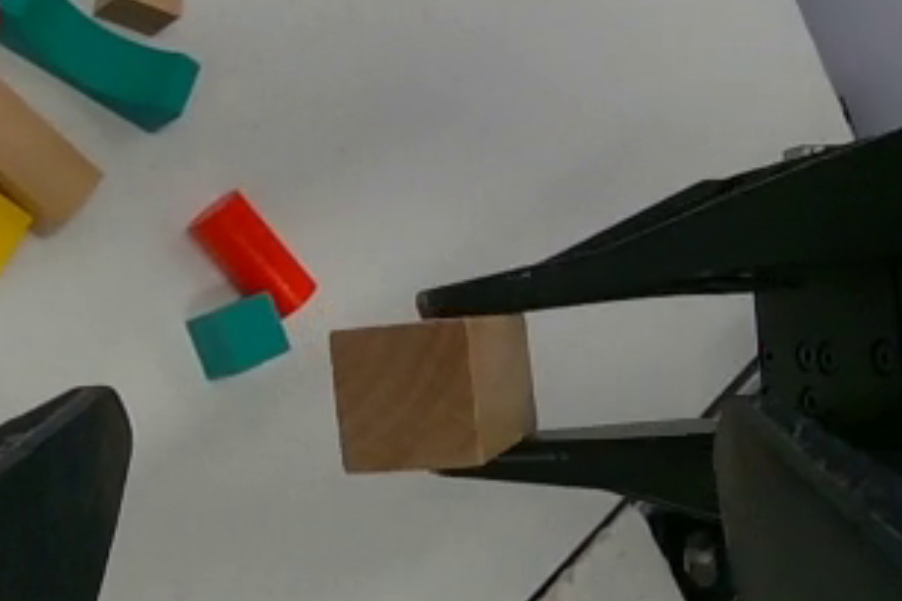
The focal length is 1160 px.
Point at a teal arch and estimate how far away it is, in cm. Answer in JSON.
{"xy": [95, 45], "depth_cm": 41.8}
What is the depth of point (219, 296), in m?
0.449
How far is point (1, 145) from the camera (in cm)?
37.8
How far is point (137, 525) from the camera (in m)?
0.412
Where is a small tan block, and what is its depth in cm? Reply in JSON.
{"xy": [19, 151], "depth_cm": 38.2}
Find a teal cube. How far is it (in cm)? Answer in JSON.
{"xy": [237, 334], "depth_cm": 42.6}
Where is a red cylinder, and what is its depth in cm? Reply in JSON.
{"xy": [252, 251], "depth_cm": 43.8}
